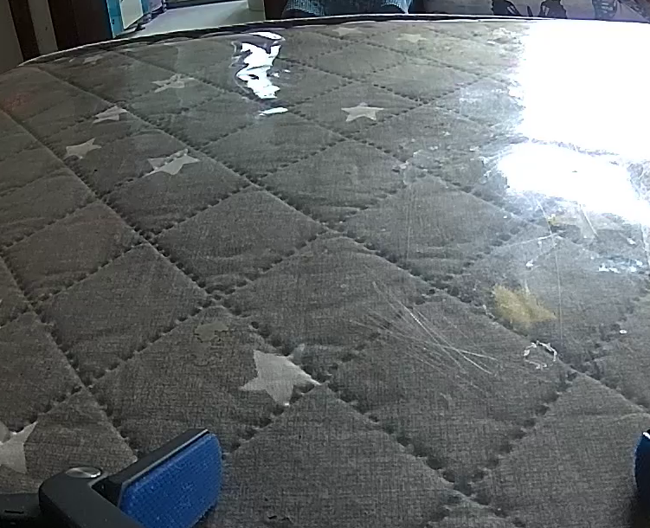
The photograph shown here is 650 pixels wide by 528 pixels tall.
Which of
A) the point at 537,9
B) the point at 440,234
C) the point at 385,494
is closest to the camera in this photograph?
the point at 385,494

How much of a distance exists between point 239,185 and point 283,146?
0.139 ft

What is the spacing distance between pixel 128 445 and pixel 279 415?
0.048 meters

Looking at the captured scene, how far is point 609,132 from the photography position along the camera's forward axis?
31.7 cm

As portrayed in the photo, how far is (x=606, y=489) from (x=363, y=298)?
0.108 m

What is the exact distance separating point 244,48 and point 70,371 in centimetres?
33.7

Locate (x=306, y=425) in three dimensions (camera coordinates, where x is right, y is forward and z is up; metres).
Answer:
(-0.006, 0.185, -0.047)

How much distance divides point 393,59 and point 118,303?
0.900 feet

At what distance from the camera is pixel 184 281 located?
0.247 metres

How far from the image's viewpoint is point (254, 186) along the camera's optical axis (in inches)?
11.88

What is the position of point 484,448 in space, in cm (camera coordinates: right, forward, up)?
(4.3, 17.0, -5.1)

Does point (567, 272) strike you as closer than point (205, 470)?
No

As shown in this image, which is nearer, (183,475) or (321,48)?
(183,475)

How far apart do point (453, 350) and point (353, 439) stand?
0.151 feet

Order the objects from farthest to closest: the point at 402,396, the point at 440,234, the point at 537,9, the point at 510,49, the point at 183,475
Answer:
the point at 537,9 > the point at 510,49 > the point at 440,234 > the point at 402,396 > the point at 183,475

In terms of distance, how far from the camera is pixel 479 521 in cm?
15.1

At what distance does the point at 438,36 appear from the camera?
46.4 centimetres

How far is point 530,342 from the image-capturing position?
0.659 ft

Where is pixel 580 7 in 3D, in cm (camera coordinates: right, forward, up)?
(64.5, 150.7, 68.4)

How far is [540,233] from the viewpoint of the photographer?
249 mm

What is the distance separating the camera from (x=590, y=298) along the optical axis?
0.215 m

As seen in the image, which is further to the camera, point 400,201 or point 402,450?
point 400,201

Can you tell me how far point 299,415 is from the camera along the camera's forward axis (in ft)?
0.616
